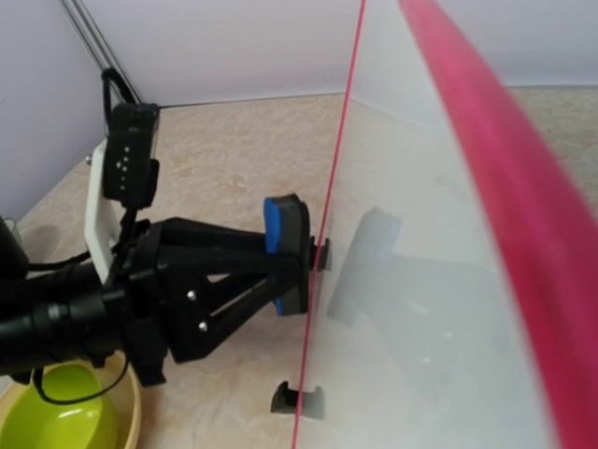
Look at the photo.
The straight-line distance between the white plate at column 98, row 210 and the spot at pixel column 19, row 167 is 0.776 m.
In this image, the depth of the white plate at column 98, row 210 is roughly 0.236 m.
The distance from the camera to the spot at pixel column 214, row 159 is 0.632 m.
